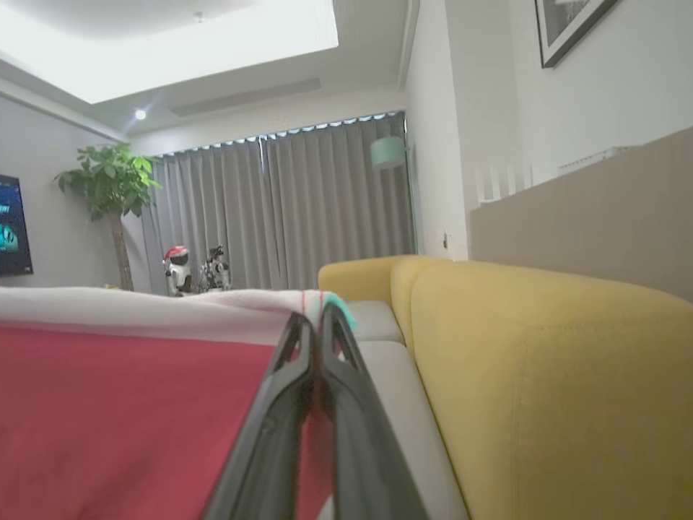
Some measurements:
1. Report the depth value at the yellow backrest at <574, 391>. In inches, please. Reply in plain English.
The yellow backrest at <574, 391> has a depth from the camera of 17.0 inches.
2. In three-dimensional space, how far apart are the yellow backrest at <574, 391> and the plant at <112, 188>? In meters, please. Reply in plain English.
Straight-line distance, the yellow backrest at <574, 391> to the plant at <112, 188>: 3.723 meters.
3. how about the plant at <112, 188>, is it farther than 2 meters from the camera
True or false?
true
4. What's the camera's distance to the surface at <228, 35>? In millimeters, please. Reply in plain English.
From the lens, the surface at <228, 35> is about 2559 millimeters away.
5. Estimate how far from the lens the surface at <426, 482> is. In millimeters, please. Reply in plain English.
Measured from the camera, the surface at <426, 482> is 602 millimeters away.
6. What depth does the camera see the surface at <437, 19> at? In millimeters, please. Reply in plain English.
The distance between the lens and the surface at <437, 19> is 2009 millimeters.
